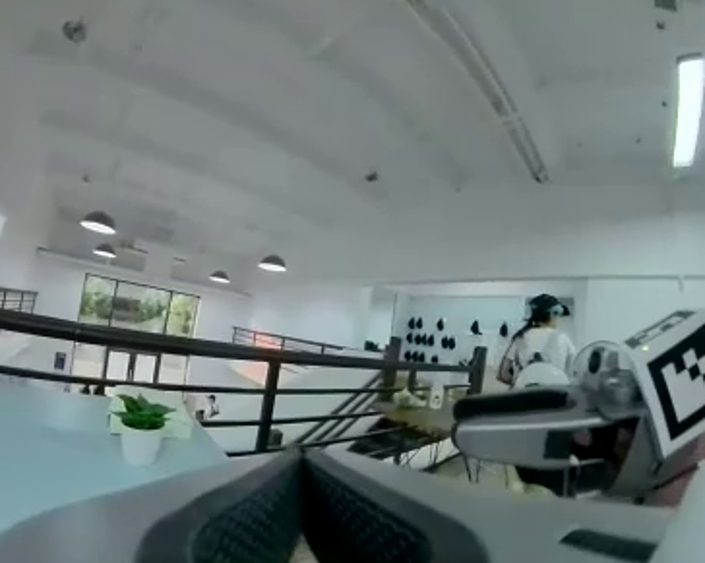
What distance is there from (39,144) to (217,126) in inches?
127.06

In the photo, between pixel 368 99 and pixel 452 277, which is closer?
pixel 368 99

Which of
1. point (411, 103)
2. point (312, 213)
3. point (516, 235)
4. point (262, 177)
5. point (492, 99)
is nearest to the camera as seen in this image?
point (492, 99)

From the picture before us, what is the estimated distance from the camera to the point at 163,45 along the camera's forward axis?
6.836 feet

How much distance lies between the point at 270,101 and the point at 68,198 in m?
5.221

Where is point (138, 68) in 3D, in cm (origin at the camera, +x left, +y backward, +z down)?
(217.2, -227.7, -240.8)

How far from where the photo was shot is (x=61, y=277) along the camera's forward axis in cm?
484.2

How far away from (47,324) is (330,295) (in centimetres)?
521.8

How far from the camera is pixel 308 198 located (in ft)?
16.627

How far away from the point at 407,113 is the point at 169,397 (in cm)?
342.8

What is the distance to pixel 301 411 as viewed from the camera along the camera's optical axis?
3.220 m

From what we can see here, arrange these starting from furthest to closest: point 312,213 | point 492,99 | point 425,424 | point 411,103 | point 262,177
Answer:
point 312,213 > point 262,177 > point 411,103 > point 492,99 > point 425,424

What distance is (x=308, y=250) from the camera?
6.221 meters

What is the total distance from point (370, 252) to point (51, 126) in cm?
554.2

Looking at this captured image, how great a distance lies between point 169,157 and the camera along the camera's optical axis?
3.807 meters

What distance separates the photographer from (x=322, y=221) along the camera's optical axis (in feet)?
18.914

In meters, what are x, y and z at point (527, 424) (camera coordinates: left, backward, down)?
(-0.113, -0.164, 0.086)

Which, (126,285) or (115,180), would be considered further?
(126,285)

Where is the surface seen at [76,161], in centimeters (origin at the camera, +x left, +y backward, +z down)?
(458.5, -350.2, -222.8)

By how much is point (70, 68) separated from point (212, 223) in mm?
4158

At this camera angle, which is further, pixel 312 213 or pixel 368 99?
pixel 312 213

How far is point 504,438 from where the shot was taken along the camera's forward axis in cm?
16.5

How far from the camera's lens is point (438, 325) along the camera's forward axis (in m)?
5.896
